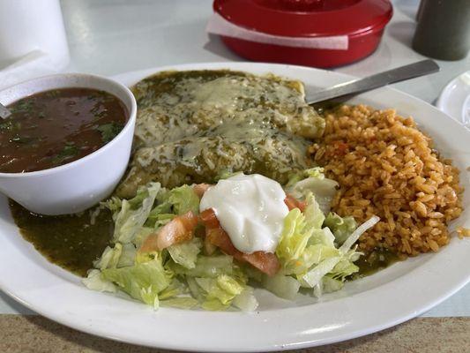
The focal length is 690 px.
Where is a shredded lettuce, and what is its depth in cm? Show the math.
Location: (218, 274)
Edges: (93, 263), (376, 221)
Span in pixels = sqrt((376 - 93)**2 + (263 - 221)**2) = 286 px
Real span ~ 14.0 cm
Depth = focal length * real span / span in pixels = 690 * 14.0 / 286 = 33.8 cm
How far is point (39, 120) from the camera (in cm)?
37.7
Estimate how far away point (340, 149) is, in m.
0.401
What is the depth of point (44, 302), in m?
0.313
